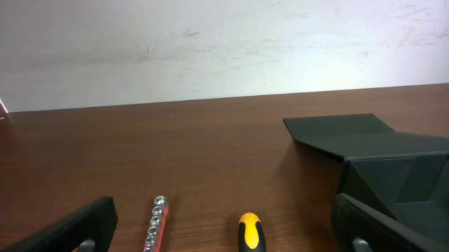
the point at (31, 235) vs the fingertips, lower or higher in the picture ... lower
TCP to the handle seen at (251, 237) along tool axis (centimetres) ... 8.6
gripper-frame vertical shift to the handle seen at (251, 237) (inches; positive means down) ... 5.1
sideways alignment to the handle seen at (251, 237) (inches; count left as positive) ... -1.1
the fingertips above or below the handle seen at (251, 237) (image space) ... above
